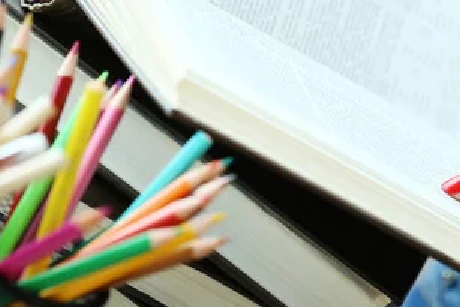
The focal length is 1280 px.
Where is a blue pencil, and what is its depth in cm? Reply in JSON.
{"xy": [173, 169], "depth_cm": 50.3}
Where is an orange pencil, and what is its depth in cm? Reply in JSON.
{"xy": [132, 262], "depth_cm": 45.8}
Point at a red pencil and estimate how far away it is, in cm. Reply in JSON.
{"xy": [57, 102], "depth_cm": 50.4}
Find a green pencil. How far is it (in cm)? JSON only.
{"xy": [27, 205], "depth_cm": 49.3}
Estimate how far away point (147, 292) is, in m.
0.639
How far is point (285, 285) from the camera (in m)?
0.615
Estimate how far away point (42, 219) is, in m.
0.488
